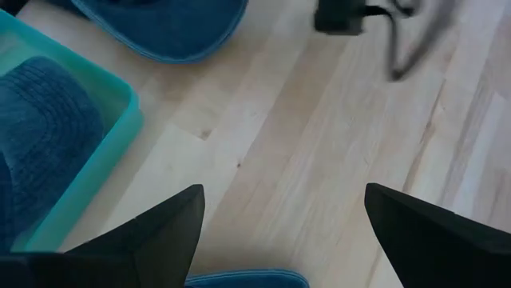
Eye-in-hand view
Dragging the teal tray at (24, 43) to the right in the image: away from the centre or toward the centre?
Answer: toward the centre
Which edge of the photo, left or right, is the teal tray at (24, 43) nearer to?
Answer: left
